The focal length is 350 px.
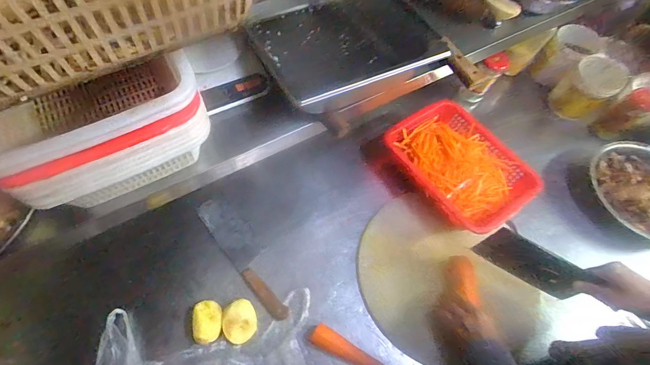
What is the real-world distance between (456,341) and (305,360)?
27.2 cm

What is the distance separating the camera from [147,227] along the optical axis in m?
0.701

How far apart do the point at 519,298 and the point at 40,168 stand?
83.3 cm

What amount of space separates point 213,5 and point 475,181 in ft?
2.256

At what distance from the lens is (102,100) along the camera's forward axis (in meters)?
0.436

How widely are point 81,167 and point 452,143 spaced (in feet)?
2.318

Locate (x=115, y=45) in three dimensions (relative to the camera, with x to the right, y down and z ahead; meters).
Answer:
(-0.126, -0.083, 0.202)

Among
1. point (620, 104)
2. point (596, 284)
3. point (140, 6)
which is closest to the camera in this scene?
point (140, 6)

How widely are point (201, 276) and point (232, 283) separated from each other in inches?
2.49

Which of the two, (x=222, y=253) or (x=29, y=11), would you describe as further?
(x=222, y=253)

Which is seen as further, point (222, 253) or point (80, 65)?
point (222, 253)

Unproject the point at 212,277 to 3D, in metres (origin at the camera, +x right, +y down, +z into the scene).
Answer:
(-0.228, 0.190, 0.701)

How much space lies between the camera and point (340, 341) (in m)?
0.676

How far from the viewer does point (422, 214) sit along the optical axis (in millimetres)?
785

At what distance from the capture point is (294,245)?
0.759 meters

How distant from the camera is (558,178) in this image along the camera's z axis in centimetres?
95.3

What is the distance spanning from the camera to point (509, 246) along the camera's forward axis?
0.648 m

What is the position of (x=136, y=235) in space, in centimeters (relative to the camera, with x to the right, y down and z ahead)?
(-38.2, 10.8, 69.2)

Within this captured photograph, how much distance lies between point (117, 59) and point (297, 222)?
0.592m

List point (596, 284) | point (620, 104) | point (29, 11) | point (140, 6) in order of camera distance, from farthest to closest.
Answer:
point (620, 104)
point (596, 284)
point (140, 6)
point (29, 11)

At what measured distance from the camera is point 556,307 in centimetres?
74.3

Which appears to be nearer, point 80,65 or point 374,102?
point 80,65

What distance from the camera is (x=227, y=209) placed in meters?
0.764
